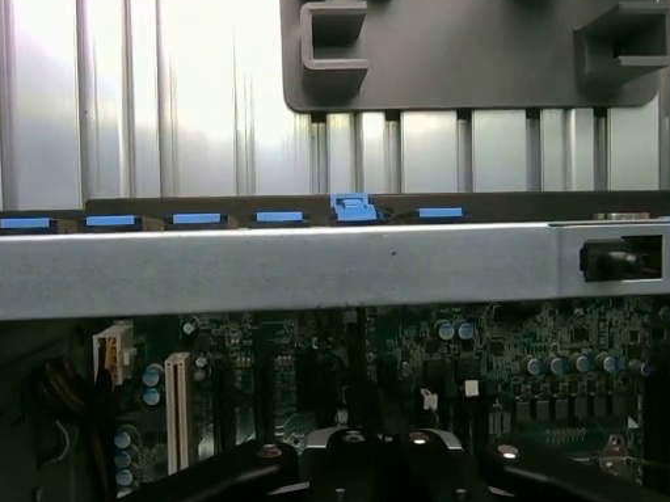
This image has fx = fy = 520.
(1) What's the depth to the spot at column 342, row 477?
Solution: 0.095 m
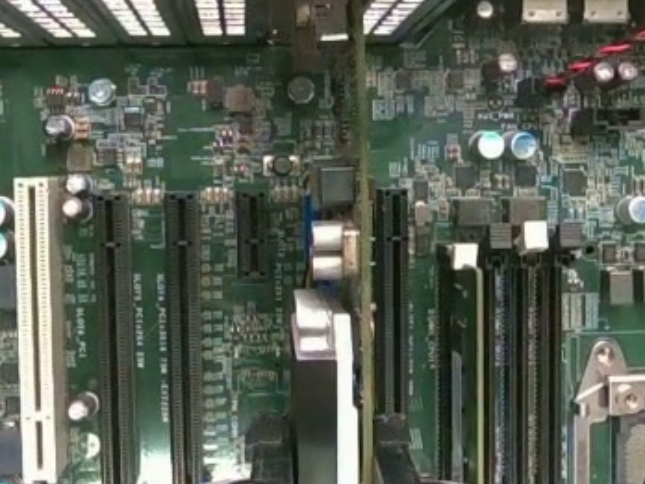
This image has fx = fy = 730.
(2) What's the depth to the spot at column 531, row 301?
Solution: 0.225 m
